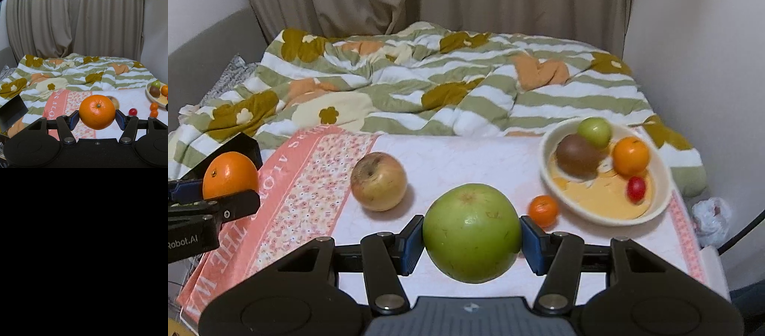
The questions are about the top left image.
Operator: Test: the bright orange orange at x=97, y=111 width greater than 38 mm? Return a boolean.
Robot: true
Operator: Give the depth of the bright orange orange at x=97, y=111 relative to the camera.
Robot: 127 mm
